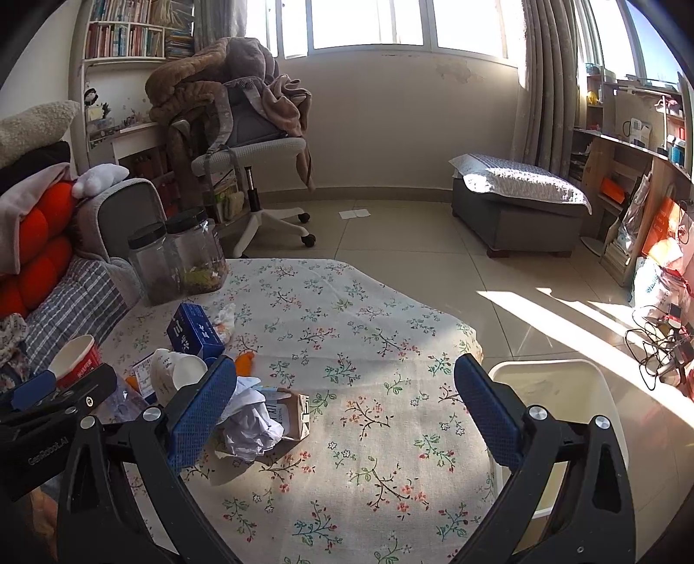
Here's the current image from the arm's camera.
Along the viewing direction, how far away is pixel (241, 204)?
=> Around 1.74 meters
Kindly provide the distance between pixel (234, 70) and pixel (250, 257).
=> Around 0.95 meters
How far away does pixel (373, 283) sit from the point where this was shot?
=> Around 0.53 meters
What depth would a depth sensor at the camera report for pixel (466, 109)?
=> Around 1.33 meters
